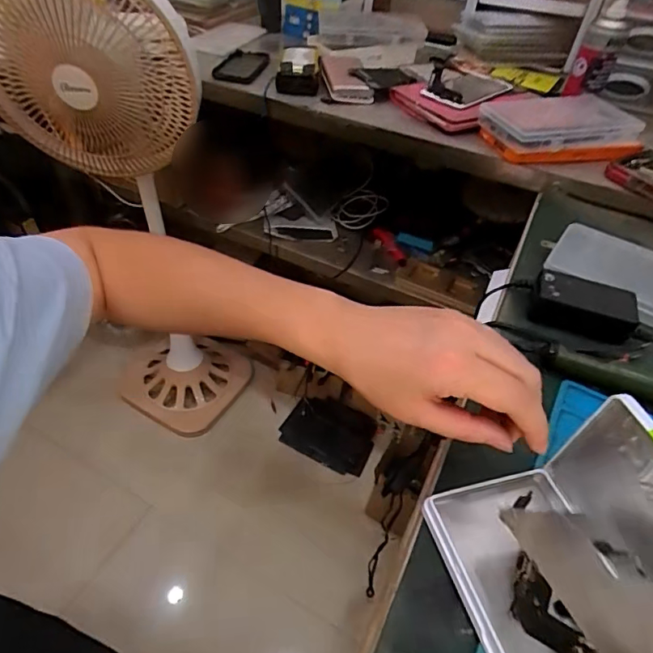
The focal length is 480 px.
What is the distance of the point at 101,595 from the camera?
0.948m

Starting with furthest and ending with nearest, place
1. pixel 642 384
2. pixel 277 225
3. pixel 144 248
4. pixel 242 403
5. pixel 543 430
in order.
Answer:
pixel 242 403 > pixel 277 225 > pixel 642 384 > pixel 144 248 > pixel 543 430

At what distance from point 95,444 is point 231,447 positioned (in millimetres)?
329

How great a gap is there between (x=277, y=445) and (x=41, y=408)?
588 millimetres

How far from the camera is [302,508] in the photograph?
1120 millimetres

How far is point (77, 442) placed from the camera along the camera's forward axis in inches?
44.21

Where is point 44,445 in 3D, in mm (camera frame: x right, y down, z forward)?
(-669, 283, 1097)

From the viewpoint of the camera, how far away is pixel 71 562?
0.978 metres

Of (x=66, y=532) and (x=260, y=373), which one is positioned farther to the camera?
(x=260, y=373)

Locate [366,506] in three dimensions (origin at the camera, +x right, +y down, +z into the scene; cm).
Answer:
(8.8, 41.2, 111.0)

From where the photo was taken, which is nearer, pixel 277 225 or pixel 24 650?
pixel 24 650

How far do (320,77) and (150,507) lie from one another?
0.959 m

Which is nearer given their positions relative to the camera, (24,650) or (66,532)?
(24,650)

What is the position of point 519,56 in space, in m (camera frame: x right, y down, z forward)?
(0.324, -0.458, 0.855)

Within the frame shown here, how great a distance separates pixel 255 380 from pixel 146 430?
1.001ft

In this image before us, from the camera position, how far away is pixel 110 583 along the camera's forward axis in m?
0.970

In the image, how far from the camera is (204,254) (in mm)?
363

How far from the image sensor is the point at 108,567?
0.987 meters

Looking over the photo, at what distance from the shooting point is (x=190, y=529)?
1.077m

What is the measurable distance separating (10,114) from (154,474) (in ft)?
2.640

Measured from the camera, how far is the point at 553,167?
642 millimetres

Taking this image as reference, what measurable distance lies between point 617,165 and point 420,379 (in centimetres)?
52.9

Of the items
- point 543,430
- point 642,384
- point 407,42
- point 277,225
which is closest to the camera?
point 543,430
